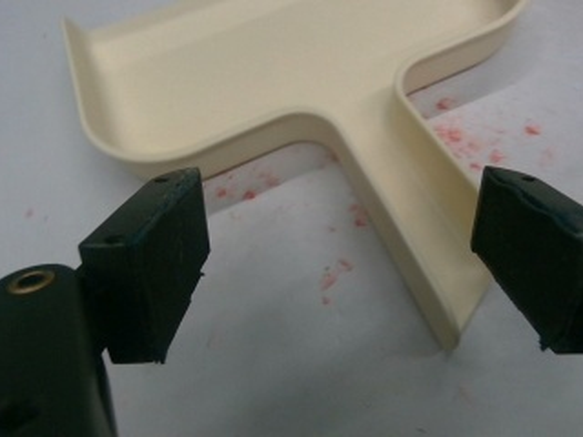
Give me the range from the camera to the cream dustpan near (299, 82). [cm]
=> I'd say 15.9 centimetres.
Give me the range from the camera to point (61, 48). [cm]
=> I'd say 19.0 centimetres.
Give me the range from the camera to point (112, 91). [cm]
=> I'd say 17.2 centimetres.
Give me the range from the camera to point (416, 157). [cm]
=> I'd say 13.6 centimetres.
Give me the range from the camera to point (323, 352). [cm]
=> I'd say 11.2 centimetres.
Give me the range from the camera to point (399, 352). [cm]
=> I'd say 10.9 centimetres.
